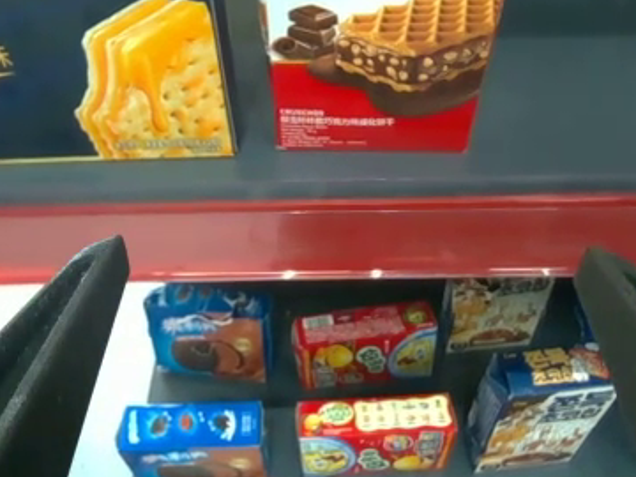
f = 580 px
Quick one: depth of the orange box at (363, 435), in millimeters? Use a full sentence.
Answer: From the lens, the orange box at (363, 435) is about 521 millimeters away.
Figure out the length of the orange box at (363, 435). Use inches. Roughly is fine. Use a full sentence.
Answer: The estimated length of the orange box at (363, 435) is 6 inches.
